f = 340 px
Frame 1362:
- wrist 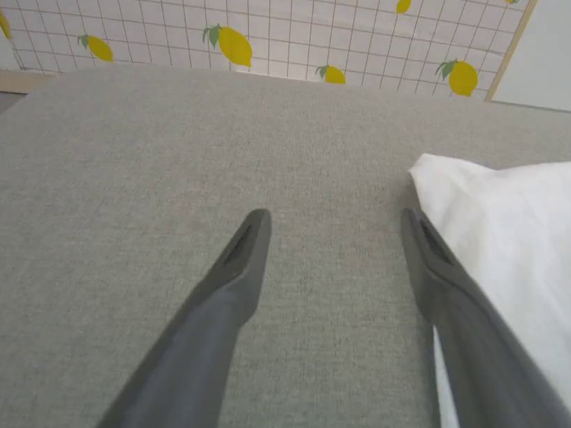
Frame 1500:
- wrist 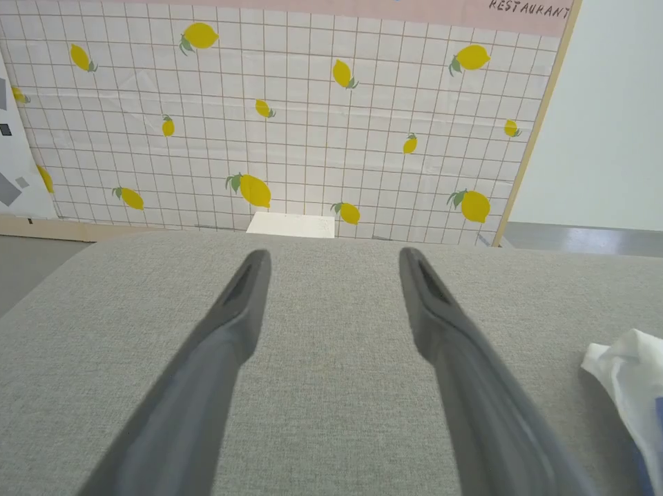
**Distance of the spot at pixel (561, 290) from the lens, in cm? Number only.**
33.6

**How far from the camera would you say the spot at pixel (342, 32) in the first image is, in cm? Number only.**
78.7

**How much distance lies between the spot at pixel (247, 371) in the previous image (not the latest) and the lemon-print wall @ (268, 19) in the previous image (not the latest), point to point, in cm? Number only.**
82.0

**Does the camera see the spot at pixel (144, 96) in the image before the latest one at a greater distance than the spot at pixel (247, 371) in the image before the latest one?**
Yes

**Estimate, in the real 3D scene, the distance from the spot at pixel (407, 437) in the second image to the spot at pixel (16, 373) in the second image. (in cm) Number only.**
27.0

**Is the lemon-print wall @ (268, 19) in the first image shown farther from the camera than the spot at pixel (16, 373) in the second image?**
Yes

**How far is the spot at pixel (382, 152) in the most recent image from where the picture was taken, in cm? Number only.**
83.2

